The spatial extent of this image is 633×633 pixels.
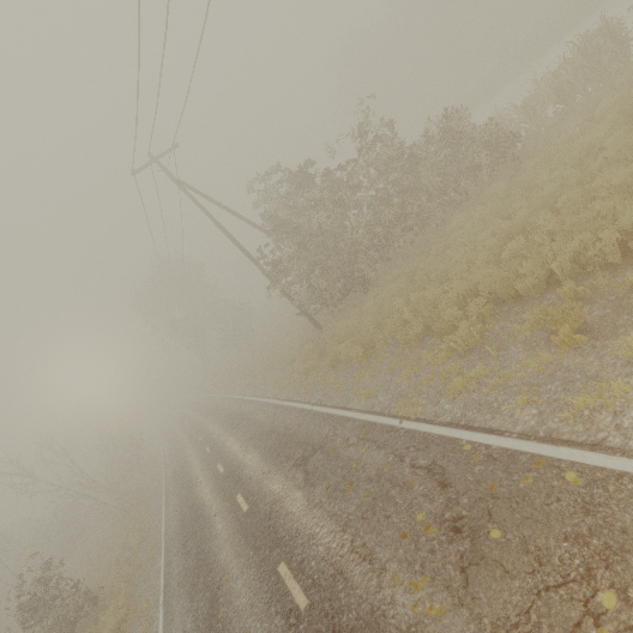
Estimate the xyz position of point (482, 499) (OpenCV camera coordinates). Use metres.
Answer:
(2.19, 2.43, 5.01)

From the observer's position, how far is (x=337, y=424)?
10198mm

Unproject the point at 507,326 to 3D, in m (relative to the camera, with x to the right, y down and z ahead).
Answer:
(3.84, 0.23, 7.88)

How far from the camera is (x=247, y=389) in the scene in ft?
84.9

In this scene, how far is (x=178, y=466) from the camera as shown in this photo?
78.7 feet

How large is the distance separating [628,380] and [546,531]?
229 centimetres

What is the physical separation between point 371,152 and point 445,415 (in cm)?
1152

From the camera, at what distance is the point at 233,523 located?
34.6 ft

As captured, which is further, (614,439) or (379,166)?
(379,166)

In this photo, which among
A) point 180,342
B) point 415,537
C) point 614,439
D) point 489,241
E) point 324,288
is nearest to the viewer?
point 614,439

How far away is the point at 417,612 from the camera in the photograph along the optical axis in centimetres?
442

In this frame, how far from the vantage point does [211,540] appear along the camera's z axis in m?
10.9

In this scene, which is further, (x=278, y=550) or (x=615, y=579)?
(x=278, y=550)

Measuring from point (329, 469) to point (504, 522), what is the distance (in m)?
4.69

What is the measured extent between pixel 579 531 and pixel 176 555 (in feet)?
42.0

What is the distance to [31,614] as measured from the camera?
1315 cm

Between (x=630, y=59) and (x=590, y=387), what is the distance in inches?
567

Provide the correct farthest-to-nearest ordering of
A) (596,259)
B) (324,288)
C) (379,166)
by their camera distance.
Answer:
(324,288)
(379,166)
(596,259)

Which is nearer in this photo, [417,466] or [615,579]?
[615,579]

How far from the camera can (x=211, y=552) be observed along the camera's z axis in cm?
1028

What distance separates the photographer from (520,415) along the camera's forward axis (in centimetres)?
586

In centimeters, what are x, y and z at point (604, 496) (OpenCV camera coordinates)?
(298, 188, 397)
